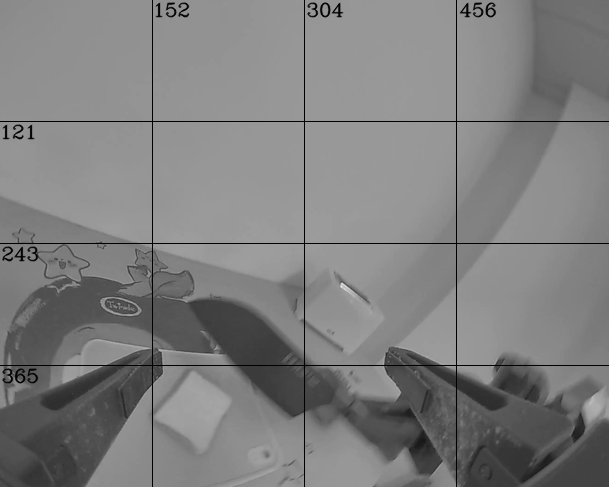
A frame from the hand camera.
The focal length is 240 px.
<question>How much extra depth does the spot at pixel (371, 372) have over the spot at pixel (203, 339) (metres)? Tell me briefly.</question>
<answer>0.341 m, approximately.</answer>
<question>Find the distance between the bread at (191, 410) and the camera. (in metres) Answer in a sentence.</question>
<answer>It's roughly 0.241 m from the lens.</answer>
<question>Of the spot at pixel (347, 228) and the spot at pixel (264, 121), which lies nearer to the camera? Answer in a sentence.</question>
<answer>The nearer one is the spot at pixel (264, 121).</answer>
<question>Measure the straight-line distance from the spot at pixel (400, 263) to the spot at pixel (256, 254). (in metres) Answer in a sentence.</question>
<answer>It's about 0.887 m.</answer>
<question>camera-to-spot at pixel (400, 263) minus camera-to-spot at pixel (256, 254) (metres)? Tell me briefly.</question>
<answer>Roughly 0.610 m.</answer>
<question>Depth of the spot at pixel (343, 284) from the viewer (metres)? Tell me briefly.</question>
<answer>Estimated at 0.709 m.</answer>
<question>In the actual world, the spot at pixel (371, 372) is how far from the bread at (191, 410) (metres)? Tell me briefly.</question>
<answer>~0.618 m</answer>
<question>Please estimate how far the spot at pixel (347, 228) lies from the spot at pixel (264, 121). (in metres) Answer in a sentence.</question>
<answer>That's roughly 0.472 m.</answer>
